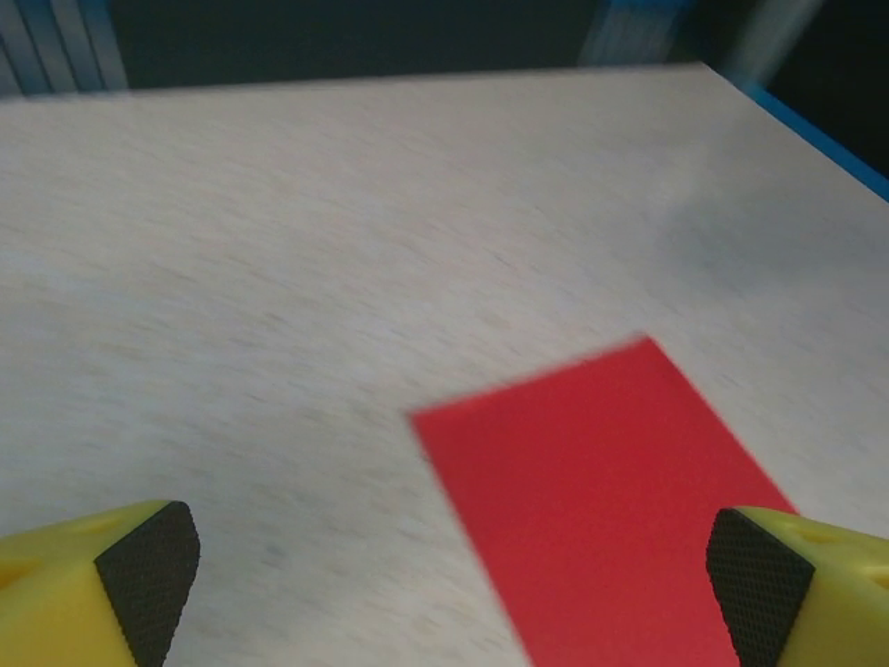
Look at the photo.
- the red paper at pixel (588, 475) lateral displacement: Right: 7.9 centimetres.
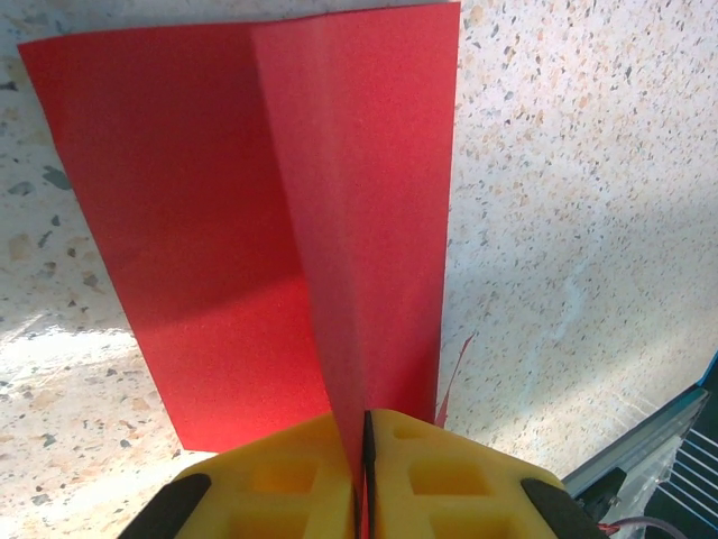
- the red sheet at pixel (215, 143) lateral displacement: Left: 2.9 centimetres.
